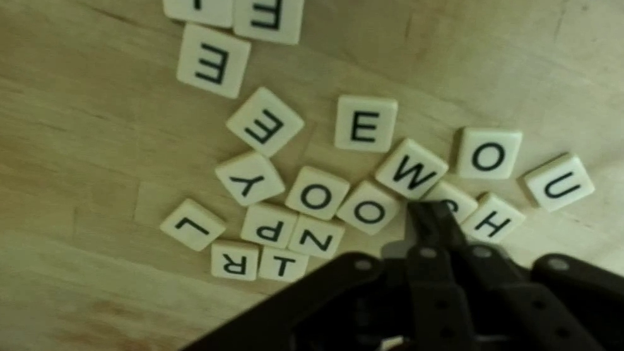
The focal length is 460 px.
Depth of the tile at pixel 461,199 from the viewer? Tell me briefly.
The tile at pixel 461,199 sits about 16.4 centimetres away.
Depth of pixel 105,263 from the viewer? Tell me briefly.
Pixel 105,263 sits about 20.1 centimetres away.
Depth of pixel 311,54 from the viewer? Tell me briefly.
Pixel 311,54 sits about 13.9 centimetres away.
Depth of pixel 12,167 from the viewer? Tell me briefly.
Pixel 12,167 sits about 17.3 centimetres away.
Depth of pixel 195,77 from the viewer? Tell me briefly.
Pixel 195,77 sits about 14.1 centimetres away.
